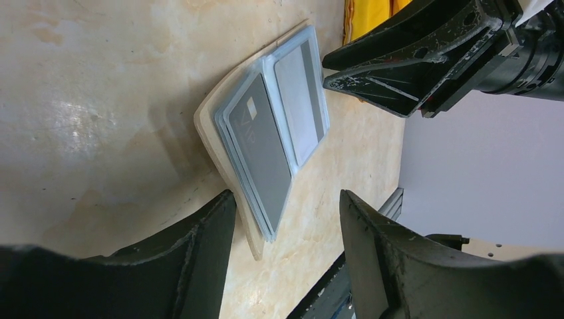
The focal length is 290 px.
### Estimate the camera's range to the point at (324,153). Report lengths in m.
0.293

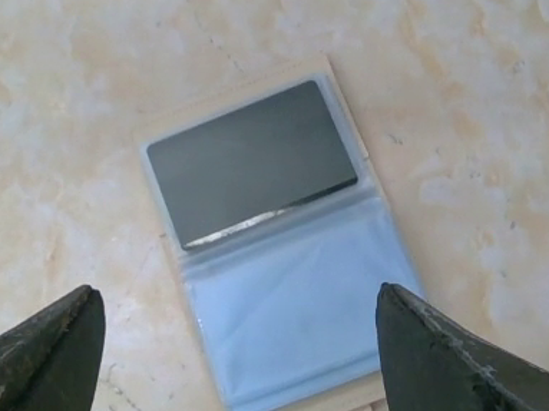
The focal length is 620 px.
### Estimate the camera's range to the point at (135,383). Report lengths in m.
0.273

